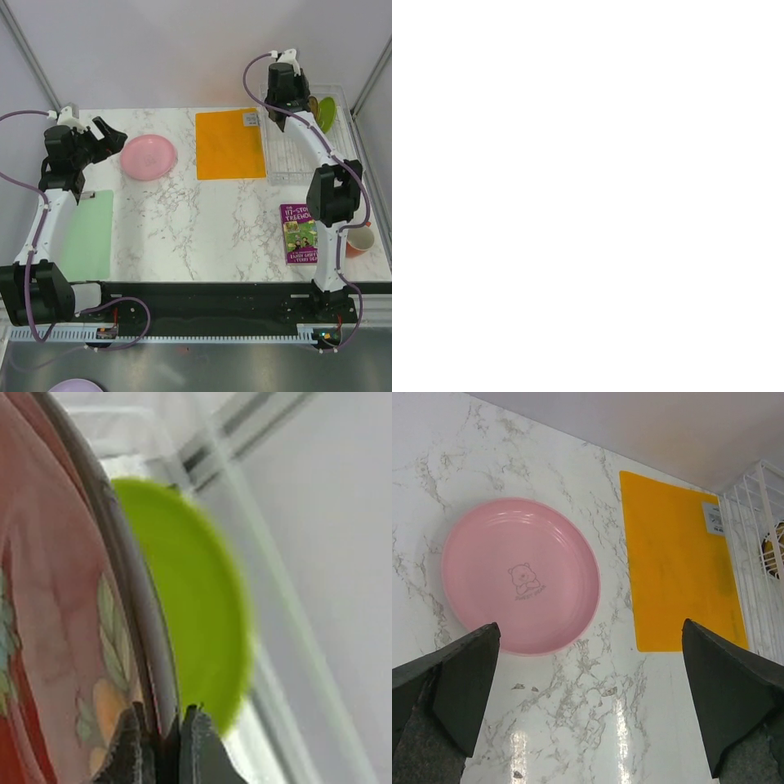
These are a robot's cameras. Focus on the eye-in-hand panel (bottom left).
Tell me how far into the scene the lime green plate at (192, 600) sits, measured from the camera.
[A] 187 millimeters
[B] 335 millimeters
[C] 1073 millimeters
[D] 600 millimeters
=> B
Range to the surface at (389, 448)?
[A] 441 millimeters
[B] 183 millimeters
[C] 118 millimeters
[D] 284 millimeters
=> A
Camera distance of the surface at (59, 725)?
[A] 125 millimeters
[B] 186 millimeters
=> B
